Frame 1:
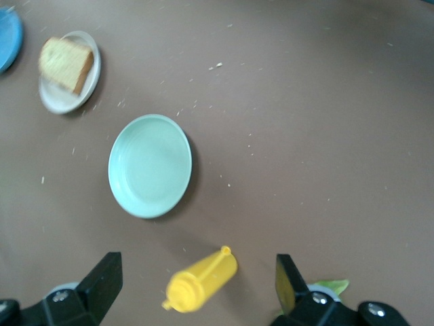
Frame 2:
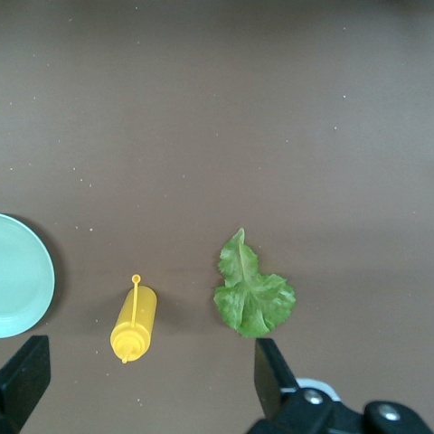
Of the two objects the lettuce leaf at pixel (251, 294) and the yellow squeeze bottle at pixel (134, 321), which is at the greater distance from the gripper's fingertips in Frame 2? lettuce leaf
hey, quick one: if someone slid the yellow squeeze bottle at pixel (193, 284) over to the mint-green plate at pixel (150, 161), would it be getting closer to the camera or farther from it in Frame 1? farther
